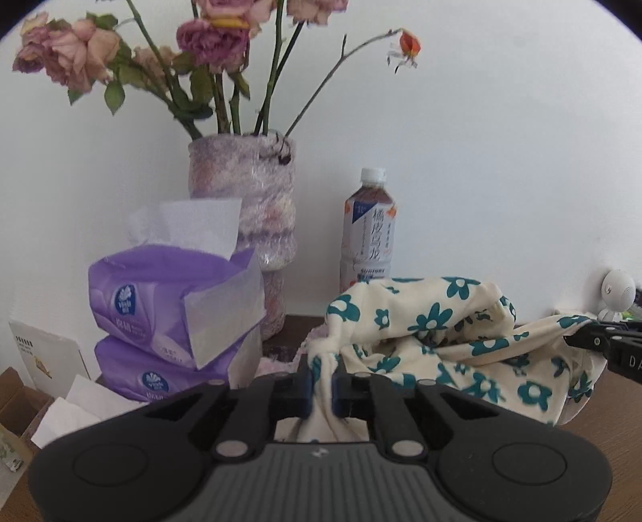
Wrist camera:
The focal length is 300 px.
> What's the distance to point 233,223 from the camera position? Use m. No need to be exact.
0.21 m.
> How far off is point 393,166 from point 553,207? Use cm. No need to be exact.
29 cm.
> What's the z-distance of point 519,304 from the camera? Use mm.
432 mm.
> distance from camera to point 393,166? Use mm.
368 mm.
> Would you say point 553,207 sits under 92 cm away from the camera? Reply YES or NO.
YES.
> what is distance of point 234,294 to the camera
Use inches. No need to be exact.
8 in.
